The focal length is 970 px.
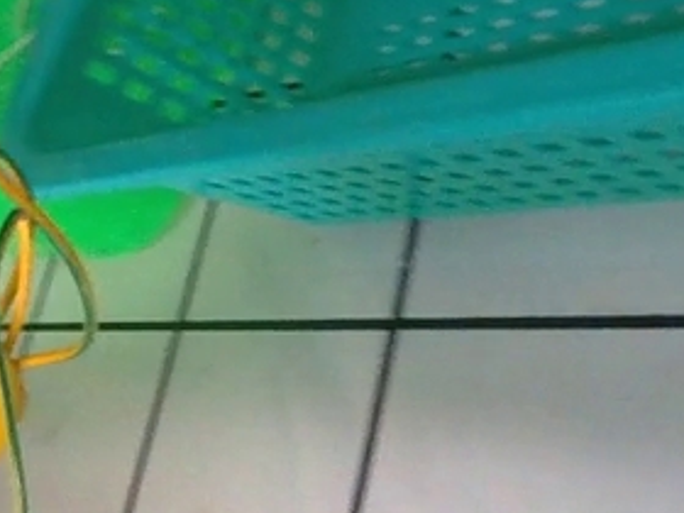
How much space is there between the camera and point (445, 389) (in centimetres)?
28.2

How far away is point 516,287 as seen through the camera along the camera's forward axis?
0.928 ft

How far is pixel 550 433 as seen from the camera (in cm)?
25.8

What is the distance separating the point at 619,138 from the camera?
207 millimetres

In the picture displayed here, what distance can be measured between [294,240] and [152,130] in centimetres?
6.8

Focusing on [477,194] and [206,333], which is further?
[206,333]

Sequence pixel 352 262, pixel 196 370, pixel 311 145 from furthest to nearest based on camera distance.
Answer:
pixel 196 370, pixel 352 262, pixel 311 145

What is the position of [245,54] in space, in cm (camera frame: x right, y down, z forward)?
(-3.4, -7.0, 33.7)

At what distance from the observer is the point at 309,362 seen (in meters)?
0.32

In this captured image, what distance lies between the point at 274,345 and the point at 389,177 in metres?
0.10

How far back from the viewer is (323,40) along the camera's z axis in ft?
1.17

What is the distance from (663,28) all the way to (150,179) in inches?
6.10

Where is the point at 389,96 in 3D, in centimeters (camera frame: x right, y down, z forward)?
(0.9, -3.1, 19.0)

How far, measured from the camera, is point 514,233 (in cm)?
29.1

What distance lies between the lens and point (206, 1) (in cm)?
33.1

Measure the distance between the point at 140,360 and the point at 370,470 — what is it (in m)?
0.12

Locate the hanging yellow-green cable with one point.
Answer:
(20, 323)

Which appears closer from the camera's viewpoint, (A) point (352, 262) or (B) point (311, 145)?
(B) point (311, 145)
